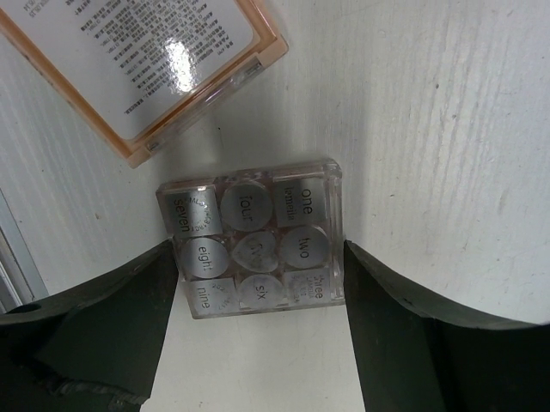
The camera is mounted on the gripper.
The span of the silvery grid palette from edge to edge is 0.07 metres.
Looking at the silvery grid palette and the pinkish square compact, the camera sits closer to the pinkish square compact.
